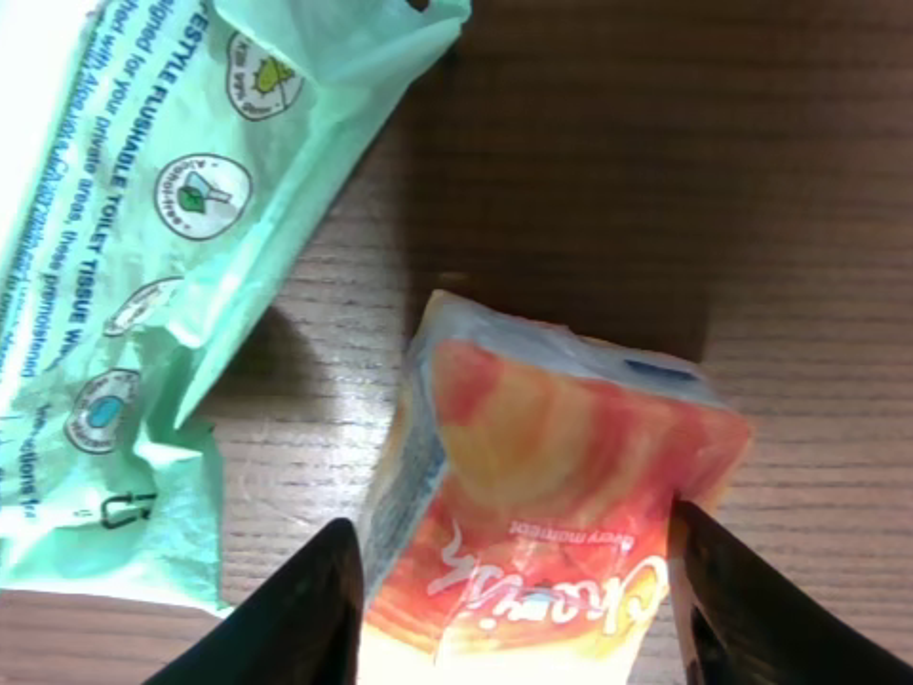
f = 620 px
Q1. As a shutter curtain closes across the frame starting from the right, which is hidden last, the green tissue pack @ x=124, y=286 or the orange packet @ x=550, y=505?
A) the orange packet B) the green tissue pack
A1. B) the green tissue pack

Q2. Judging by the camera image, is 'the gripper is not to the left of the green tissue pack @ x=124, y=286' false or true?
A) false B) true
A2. B) true

